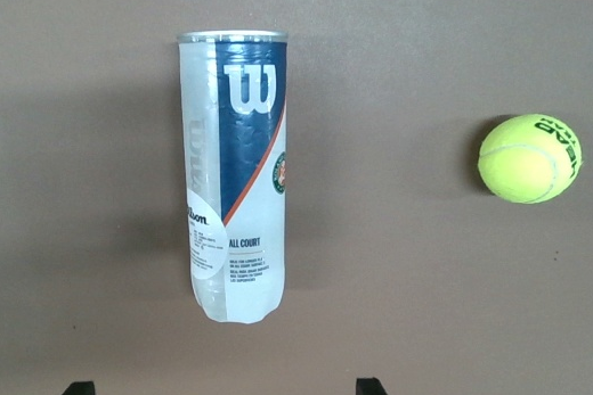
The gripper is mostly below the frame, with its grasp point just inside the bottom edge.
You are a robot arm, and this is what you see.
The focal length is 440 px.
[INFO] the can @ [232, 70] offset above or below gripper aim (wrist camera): 14 cm up.
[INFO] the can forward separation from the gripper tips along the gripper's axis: 13 cm.
